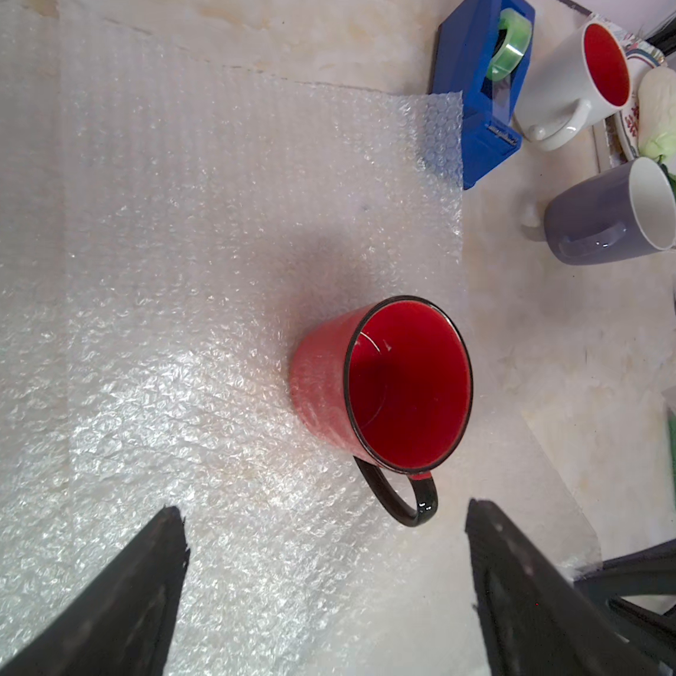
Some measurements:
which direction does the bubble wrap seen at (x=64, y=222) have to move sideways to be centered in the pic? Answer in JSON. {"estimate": "right"}
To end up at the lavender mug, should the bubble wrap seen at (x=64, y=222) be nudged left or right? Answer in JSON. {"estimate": "right"}
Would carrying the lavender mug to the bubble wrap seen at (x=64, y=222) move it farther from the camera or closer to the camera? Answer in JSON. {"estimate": "closer"}
